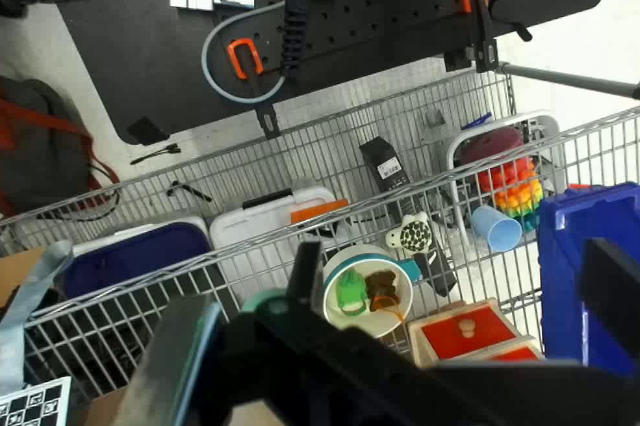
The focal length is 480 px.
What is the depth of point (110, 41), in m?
0.52
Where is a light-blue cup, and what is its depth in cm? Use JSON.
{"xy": [496, 227], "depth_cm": 67.8}
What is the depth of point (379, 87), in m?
1.35
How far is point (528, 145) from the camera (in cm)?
72.7
